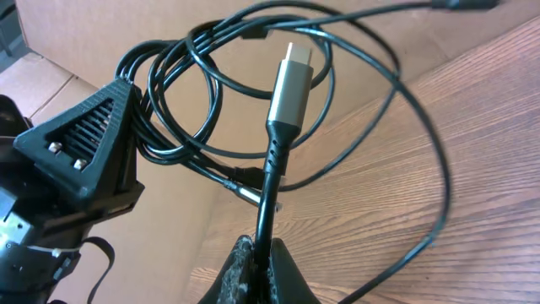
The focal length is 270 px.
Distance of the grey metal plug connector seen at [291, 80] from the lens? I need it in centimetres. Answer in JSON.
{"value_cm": 9.6}
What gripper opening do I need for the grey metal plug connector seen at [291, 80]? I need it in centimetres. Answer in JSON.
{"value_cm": 1.2}
